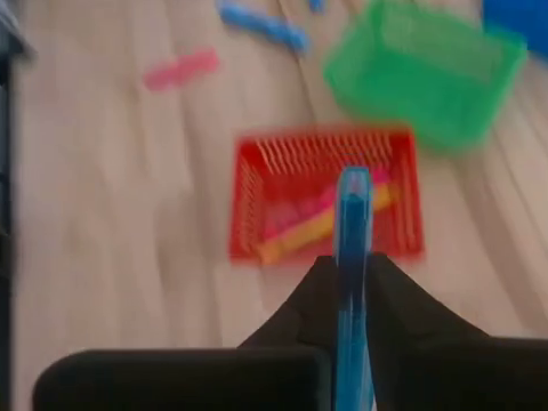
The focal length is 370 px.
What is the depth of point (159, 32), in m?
0.444
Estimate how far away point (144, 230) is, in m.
0.367
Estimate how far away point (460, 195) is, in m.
0.344
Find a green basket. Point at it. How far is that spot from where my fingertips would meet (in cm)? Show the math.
Where the fingertips would meet: pixel (346, 270), depth ~ 10.9 cm
Green basket: pixel (419, 70), depth ~ 38.6 cm
Forward = object depth - fingertip depth = 38.6 - 10.9 = 27.7 cm
Right of the fingertips ~ 10.4 cm
Down from the fingertips ~ -16.3 cm
Distance = sqrt(forward**2 + right**2 + down**2) = sqrt(27.7**2 + 10.4**2 + (-16.3)**2) = 33.8 cm
